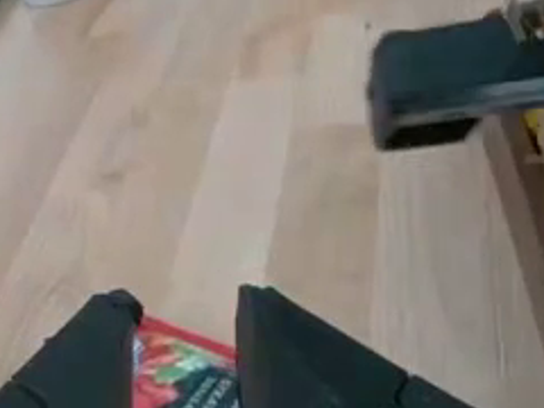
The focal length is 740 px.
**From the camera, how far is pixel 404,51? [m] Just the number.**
0.20

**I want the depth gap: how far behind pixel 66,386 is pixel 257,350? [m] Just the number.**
0.02

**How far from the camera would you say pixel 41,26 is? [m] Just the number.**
0.58

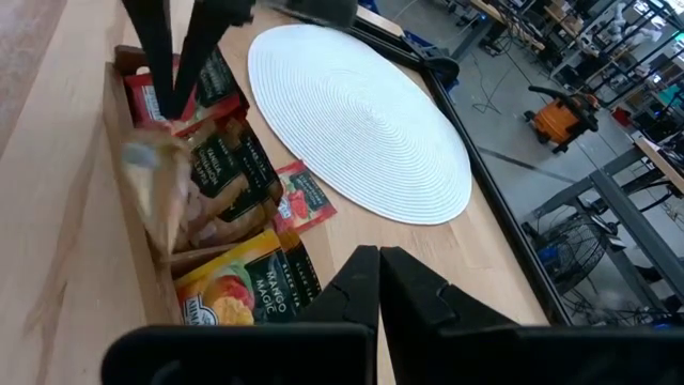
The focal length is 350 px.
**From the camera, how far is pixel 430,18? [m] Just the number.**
3.95

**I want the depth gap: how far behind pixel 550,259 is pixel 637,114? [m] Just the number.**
2.72

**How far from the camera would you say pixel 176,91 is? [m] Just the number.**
0.19

